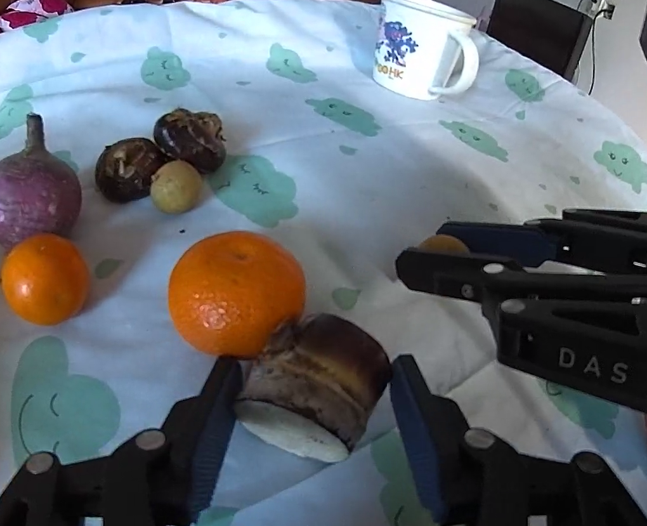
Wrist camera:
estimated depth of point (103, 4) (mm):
2237
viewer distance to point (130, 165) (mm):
173
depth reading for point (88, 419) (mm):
105
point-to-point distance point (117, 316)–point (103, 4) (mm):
3432
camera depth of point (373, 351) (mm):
107
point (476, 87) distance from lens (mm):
379
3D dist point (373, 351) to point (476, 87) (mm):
384
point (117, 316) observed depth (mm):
135
